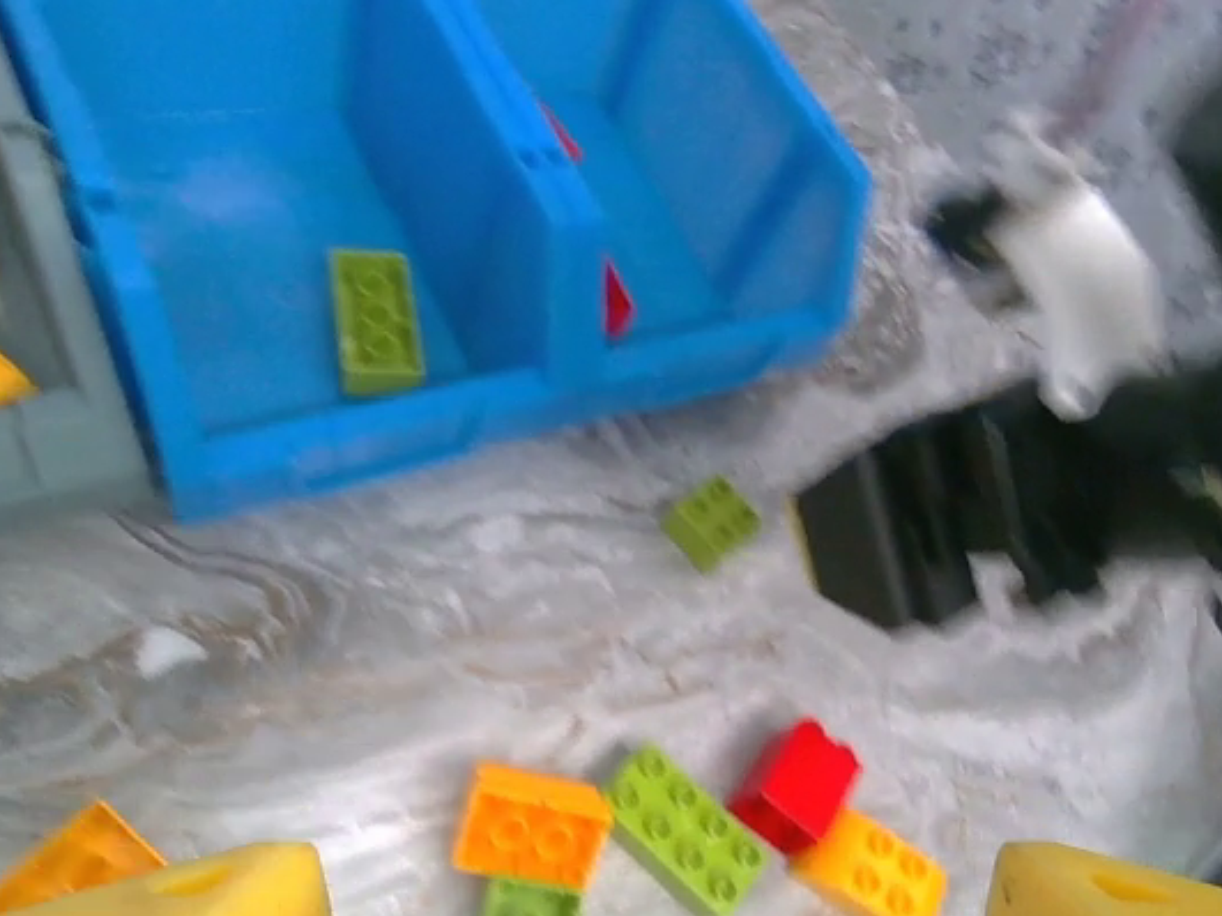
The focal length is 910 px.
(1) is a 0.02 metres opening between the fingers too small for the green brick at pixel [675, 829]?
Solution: Yes
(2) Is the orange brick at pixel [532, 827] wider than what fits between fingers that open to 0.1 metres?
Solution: No
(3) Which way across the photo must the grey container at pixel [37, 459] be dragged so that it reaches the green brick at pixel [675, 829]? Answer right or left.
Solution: Right
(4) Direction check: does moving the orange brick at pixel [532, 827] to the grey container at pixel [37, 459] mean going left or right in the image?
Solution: Left
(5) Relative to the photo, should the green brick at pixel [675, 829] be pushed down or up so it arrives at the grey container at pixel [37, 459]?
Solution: Up
